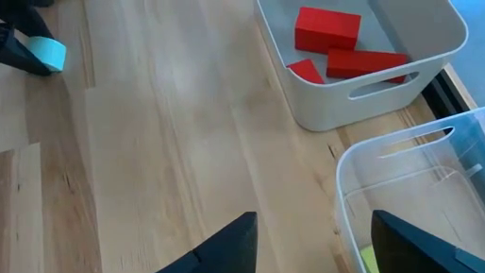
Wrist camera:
Q1. If the robot picked up the red block at 326,27, would it need to carry it left or right to reach the white bin at 416,27?
A: right
B: left
A1. A

Q2. down or up in the image to keep the gripper away from the white bin at 416,27?
A: down
B: up
A2. A

